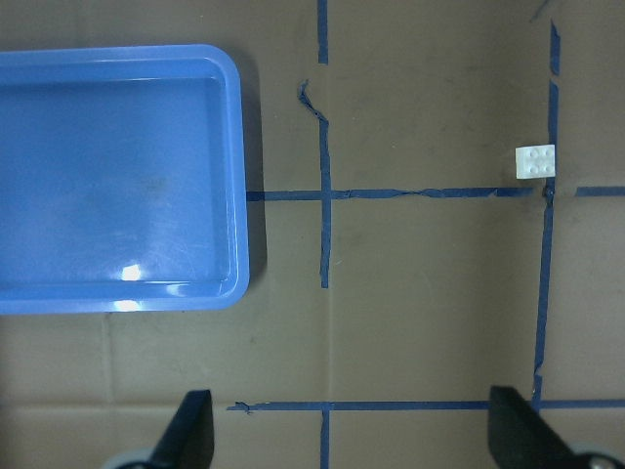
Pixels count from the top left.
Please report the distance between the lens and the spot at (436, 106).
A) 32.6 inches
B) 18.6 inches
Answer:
B
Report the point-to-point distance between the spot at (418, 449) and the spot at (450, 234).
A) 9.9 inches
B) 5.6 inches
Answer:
A
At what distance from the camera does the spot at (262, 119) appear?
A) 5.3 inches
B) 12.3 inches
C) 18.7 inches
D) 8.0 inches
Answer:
C
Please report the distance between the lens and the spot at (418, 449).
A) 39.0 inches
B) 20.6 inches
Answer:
B
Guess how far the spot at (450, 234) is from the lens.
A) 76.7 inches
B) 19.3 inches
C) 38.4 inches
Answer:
B
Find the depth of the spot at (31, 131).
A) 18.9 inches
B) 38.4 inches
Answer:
A
